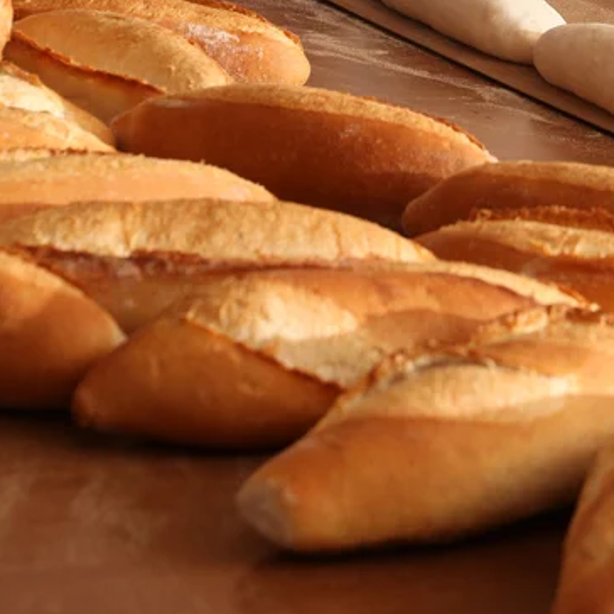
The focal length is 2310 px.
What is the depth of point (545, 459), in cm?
119.7
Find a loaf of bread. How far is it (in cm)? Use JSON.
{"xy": [285, 348], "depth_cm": 125.0}
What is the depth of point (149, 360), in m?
1.251
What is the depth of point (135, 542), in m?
1.196
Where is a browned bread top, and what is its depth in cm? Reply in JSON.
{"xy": [609, 198], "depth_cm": 148.3}
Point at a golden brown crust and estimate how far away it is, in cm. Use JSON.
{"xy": [464, 432], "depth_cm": 117.7}
